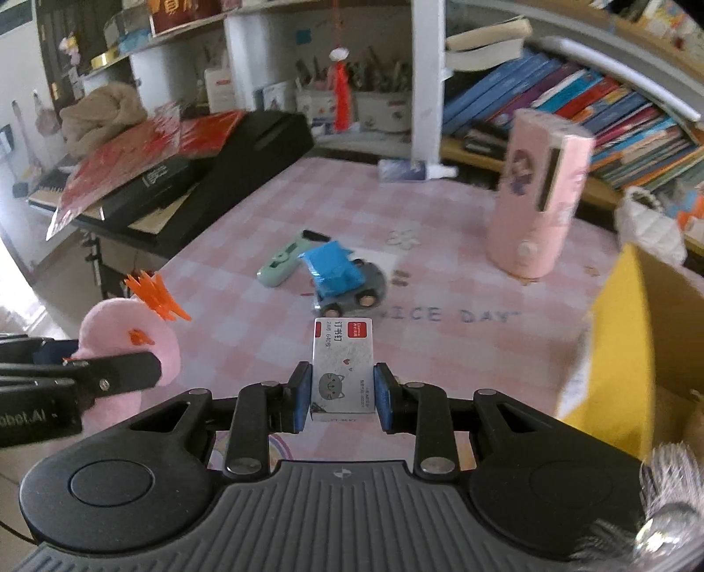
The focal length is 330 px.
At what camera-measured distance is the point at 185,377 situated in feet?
0.83

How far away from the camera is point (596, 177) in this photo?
0.42m

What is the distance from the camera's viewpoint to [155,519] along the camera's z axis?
0.122 ft

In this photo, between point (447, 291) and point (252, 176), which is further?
point (252, 176)

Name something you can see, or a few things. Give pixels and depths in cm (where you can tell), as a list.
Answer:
- pink checked tablecloth [247, 246]: 38.0 cm
- blue toy car [341, 274]: 24.4 cm
- yellow cardboard box [624, 330]
- small white staple box [342, 367]: 13.4 cm
- mint-green utility knife [286, 260]: 33.2 cm
- upright pink case [539, 198]: 25.1 cm

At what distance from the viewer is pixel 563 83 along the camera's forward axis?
1.143ft

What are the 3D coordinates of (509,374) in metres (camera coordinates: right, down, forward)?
(0.140, 0.068, 0.241)

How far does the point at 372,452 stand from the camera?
0.680 ft

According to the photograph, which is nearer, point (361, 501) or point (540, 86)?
point (361, 501)

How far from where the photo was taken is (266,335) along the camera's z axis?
28.4 centimetres

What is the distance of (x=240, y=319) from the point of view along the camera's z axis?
299mm

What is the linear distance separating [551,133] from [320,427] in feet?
0.98

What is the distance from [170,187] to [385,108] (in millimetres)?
442

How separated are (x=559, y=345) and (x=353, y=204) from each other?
1.008 feet

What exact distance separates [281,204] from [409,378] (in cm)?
30.4

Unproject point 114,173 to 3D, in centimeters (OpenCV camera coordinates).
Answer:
(-46.1, -24.3, 52.3)

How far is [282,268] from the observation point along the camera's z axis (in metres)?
0.33

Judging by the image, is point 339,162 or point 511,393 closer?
point 511,393
